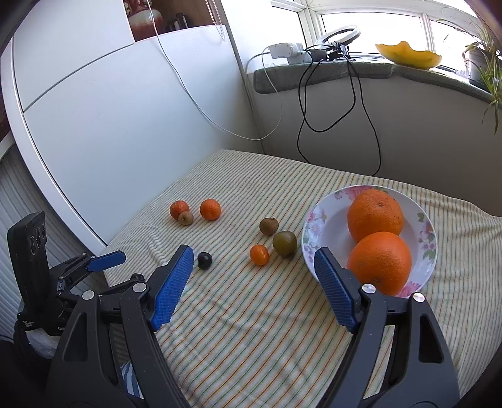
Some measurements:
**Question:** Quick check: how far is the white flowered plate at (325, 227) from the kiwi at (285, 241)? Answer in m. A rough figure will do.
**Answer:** 0.06

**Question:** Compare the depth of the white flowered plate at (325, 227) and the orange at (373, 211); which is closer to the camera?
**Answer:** orange

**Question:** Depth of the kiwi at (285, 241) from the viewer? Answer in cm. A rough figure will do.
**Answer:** 23

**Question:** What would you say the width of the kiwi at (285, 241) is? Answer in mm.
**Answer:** 30

